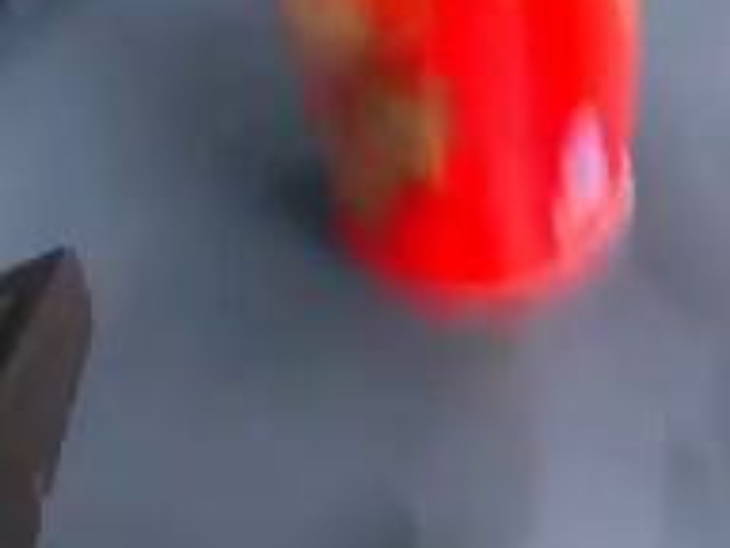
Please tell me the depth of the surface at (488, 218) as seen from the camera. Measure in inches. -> The depth is 9.7 in.
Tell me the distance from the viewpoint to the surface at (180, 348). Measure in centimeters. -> I'd estimate 27.4 cm.
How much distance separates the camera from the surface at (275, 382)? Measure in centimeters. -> It's about 26.4 cm away.
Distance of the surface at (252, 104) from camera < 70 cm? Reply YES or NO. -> YES.
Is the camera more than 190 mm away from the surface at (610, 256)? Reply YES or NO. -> YES.
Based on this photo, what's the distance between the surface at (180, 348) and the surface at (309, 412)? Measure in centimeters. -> About 3.5 cm apart.
